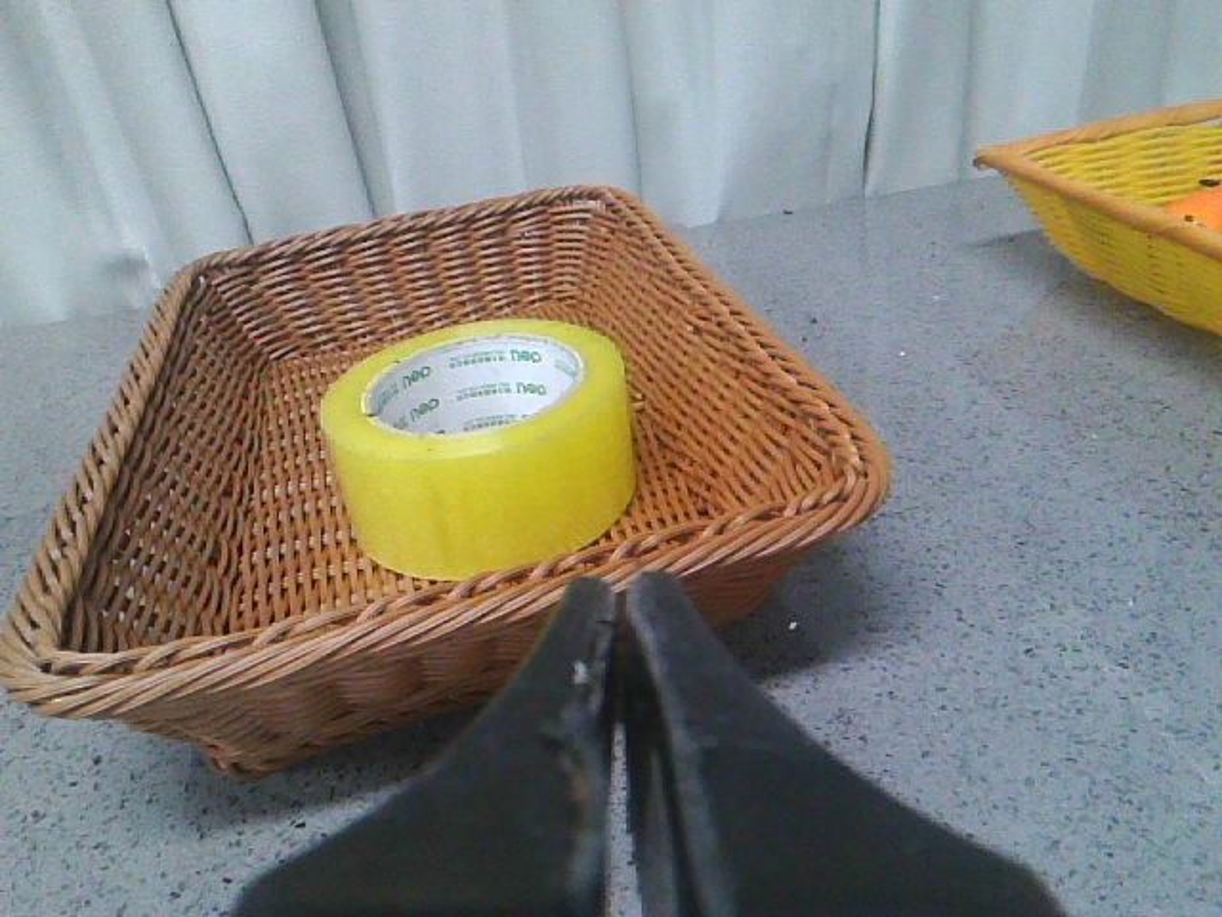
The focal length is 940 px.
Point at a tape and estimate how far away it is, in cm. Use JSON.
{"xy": [482, 434], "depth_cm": 30.6}
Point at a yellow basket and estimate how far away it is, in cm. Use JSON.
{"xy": [1114, 239], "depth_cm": 44.2}
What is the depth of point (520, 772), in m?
0.069
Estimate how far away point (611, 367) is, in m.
0.340
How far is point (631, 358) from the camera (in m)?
0.442
